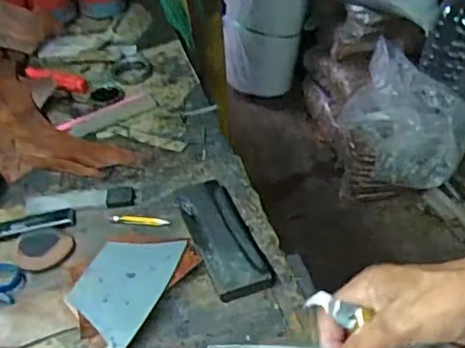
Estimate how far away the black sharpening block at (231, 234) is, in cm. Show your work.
Endpoints: (198, 183), (250, 294)
Actual span ~ 12.3 cm
Apparent span = sqrt((250 - 198)**2 + (294 - 183)**2) = 123 px
Focal length ~ 560 px
Depth = focal length * actual span / apparent span = 560 * 12.3 / 123 = 56.0 cm
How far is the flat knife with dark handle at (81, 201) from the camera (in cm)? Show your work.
Endpoints: (25, 204), (137, 195)
Actual span ~ 12.0 cm
Apparent span = sqrt((137 - 25)**2 + (204 - 195)**2) = 112 px
Depth = focal length * actual span / apparent span = 560 * 12.0 / 112 = 60.0 cm
